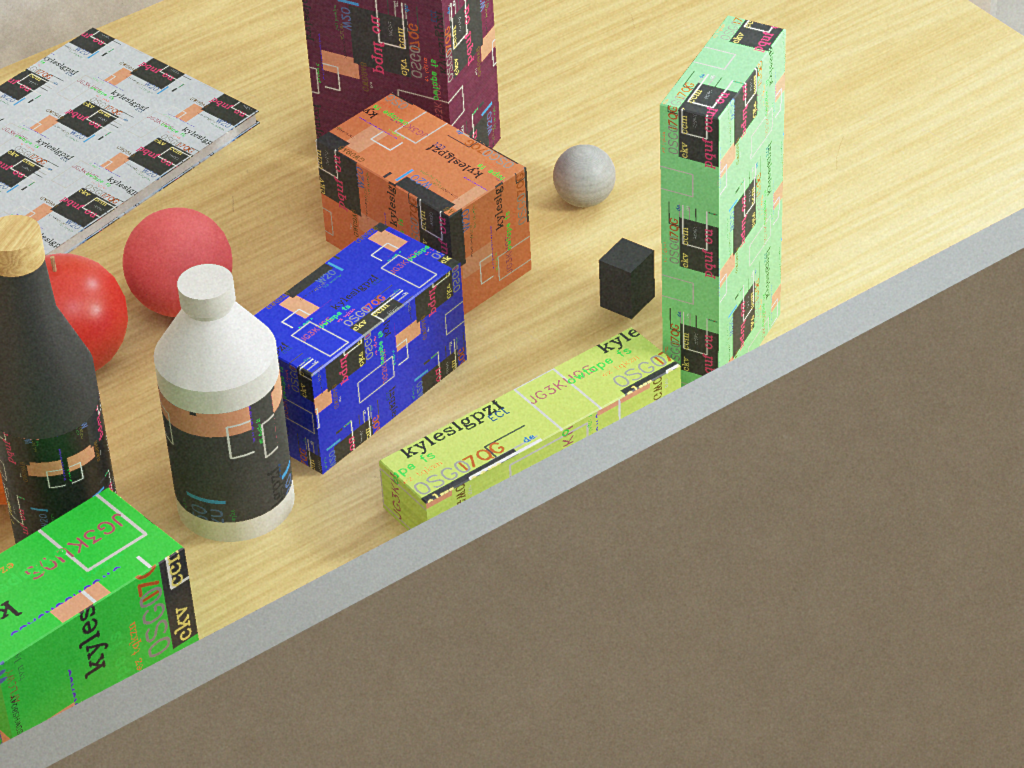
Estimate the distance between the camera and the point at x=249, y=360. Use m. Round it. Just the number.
1.7
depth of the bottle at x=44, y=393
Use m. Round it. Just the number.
1.6
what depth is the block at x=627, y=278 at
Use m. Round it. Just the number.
1.8
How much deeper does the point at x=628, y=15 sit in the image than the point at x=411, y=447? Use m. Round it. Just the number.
0.4
